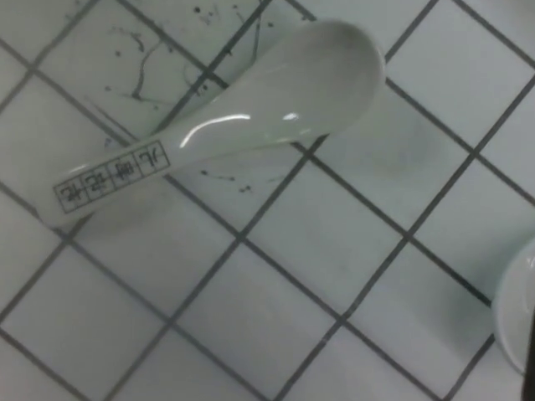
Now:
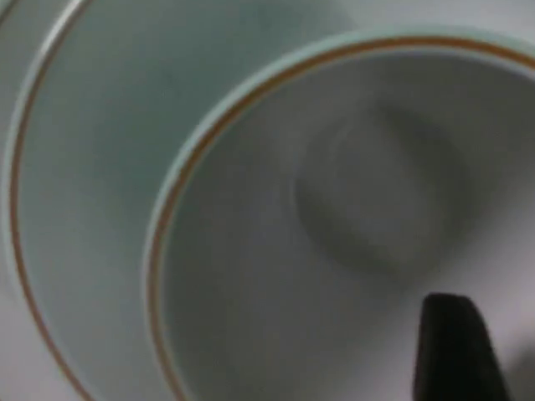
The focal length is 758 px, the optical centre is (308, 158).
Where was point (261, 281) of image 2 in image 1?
out of view
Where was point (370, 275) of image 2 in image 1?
out of view
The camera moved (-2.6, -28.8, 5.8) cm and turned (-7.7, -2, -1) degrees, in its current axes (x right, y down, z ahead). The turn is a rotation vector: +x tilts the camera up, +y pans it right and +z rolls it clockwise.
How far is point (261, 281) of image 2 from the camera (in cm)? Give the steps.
Match in image 1: out of view, so can't triangulate
Depth by eye ≈ 18.5 cm
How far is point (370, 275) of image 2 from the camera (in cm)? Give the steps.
Match in image 1: out of view, so can't triangulate
Depth by eye ≈ 19.3 cm
